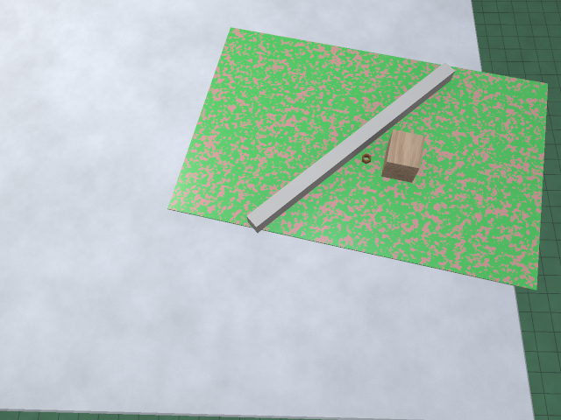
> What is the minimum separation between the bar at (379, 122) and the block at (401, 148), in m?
0.014 meters
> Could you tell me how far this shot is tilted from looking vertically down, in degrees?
22 degrees
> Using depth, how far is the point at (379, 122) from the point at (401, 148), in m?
0.047 meters
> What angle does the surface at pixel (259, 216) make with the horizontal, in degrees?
1 degree
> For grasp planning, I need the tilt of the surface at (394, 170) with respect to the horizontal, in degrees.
90 degrees
